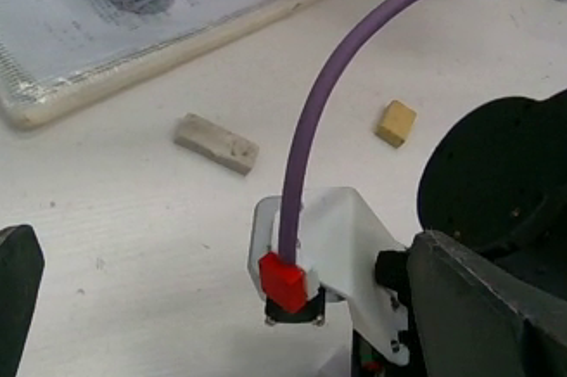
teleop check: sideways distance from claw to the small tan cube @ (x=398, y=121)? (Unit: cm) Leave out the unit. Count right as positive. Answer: 11.9
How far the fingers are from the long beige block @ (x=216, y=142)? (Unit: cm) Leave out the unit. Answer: 30.0
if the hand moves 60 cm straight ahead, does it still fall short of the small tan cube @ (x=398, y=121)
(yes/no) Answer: No
